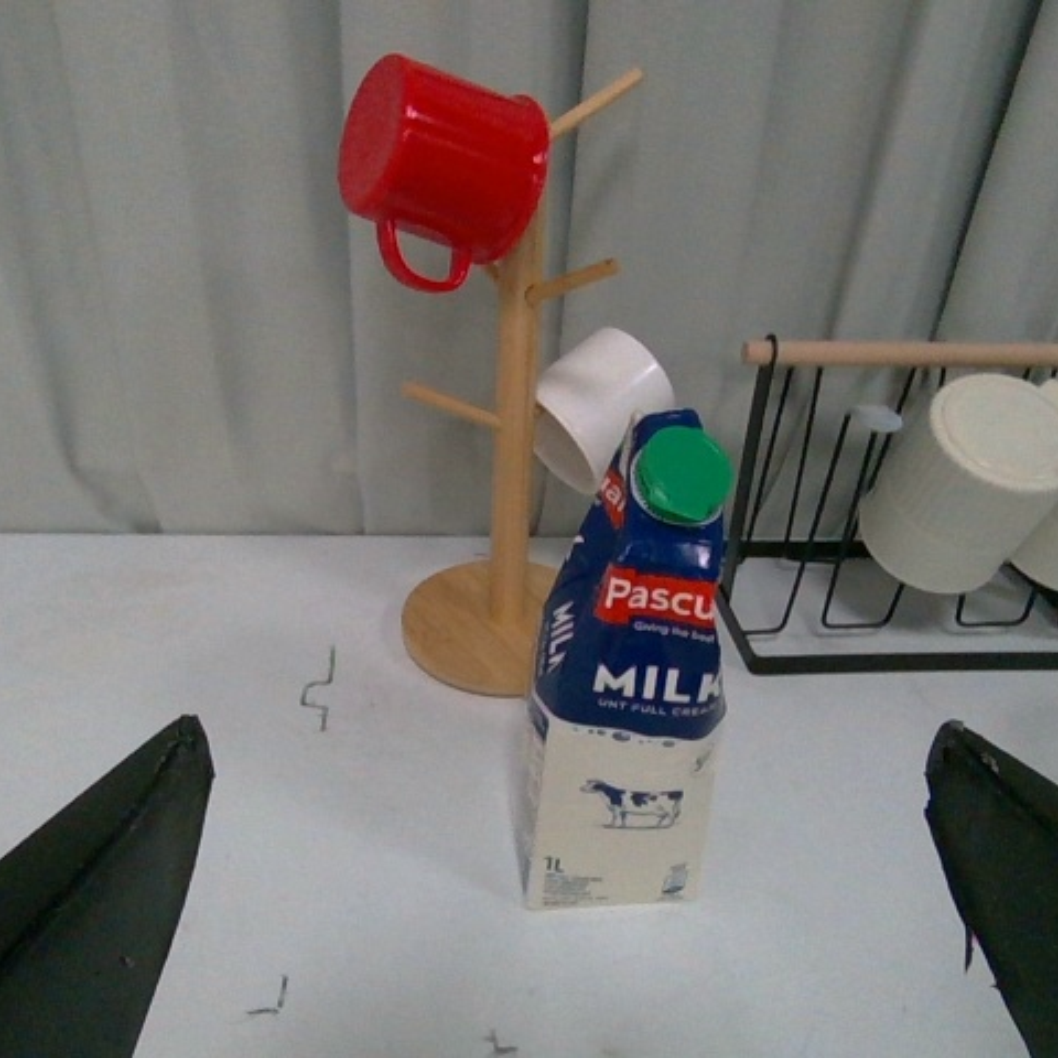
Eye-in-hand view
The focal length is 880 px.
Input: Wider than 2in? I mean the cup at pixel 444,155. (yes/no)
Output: Yes
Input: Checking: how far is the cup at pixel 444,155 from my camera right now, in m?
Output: 0.354
